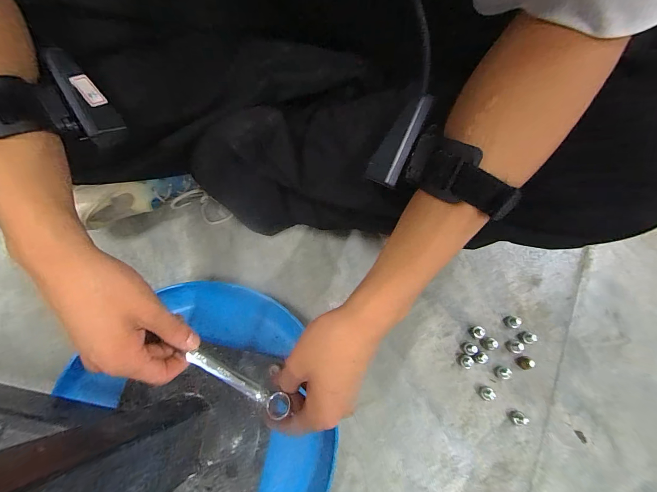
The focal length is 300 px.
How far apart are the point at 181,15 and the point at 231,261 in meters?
0.261

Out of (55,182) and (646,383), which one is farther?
(646,383)

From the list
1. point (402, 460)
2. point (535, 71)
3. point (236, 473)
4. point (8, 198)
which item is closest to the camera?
point (535, 71)

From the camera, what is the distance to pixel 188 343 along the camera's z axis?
259mm

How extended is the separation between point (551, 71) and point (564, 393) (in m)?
0.340

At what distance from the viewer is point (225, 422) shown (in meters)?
0.293

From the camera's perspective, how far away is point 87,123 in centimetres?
23.1

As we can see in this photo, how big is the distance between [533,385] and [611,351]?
0.103 metres

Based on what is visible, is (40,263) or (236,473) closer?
(40,263)

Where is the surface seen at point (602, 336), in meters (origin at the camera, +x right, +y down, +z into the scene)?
(0.323, 0.107, 0.353)

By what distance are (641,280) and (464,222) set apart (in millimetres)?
356

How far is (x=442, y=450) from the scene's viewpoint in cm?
32.0

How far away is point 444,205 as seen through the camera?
19.3cm

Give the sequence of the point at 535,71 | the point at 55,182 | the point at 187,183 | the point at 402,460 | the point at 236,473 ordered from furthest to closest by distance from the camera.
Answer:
the point at 187,183
the point at 402,460
the point at 236,473
the point at 55,182
the point at 535,71

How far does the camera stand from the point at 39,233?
0.194 m

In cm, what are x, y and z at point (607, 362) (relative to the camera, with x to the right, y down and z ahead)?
(31.9, 13.3, 34.4)

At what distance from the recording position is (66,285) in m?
0.199

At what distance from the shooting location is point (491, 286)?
373mm

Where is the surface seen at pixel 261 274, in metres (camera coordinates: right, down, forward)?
(-0.084, 0.036, 0.375)

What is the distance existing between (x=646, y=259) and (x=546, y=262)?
127 millimetres

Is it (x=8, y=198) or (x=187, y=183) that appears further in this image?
(x=187, y=183)

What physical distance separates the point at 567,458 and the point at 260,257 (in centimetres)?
40.6

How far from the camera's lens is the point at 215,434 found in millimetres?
289
